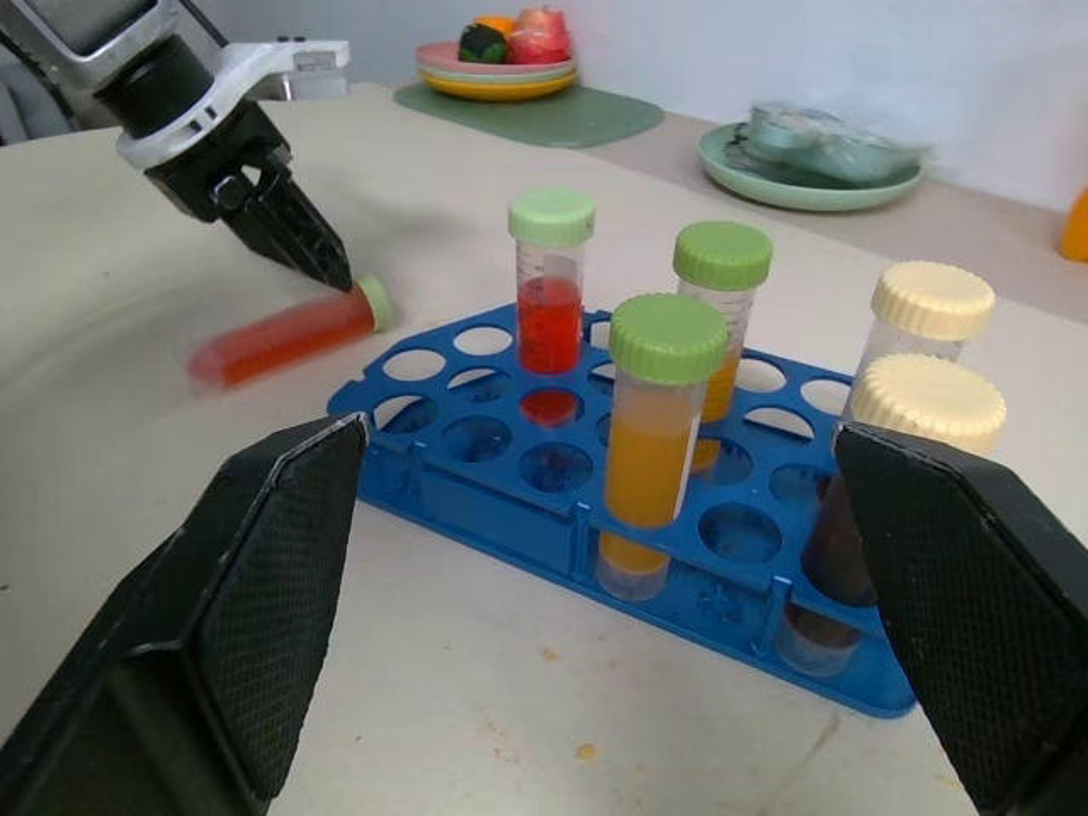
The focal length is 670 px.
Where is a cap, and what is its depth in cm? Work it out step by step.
Position in the image: (667, 339)
Edges: (611, 340), (726, 340)
Size in pixels = 726 − 611 = 115 px
Actual size ≈ 3.2 cm
Distance from the camera = focal length × actual size ÷ size in pixels = 670 × 3.2 ÷ 115 = 18.6 cm
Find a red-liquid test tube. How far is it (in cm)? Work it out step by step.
Position in the image: (315, 327)
Edges: (192, 376), (386, 297)
Size in pixels = √((386 − 192)² + (376 − 297)²) = 209 px
Actual size ≈ 11.7 cm
Distance from the camera = focal length × actual size ÷ size in pixels = 670 × 11.7 ÷ 209 = 37.5 cm
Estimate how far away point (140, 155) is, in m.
0.31
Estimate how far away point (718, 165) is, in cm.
57.8
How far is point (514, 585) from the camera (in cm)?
27.1
